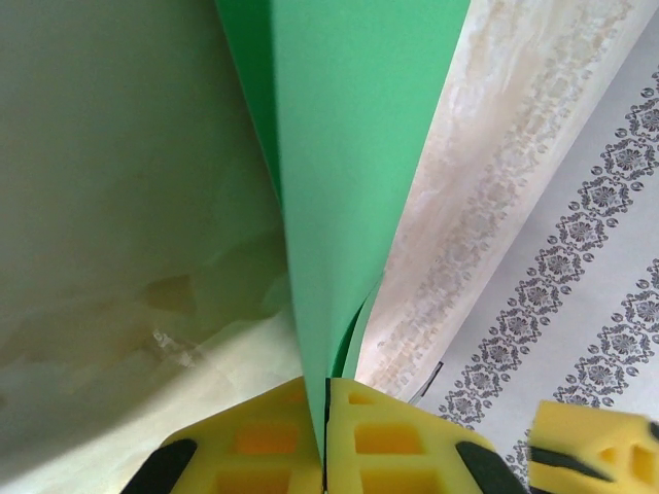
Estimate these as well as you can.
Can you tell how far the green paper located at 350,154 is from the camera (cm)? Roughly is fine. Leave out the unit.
8

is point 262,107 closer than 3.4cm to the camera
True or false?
false

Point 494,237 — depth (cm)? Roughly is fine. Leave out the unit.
39

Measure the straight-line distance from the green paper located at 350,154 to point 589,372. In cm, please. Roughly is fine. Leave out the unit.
69

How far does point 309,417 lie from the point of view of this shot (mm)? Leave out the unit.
72

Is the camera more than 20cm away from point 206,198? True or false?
false

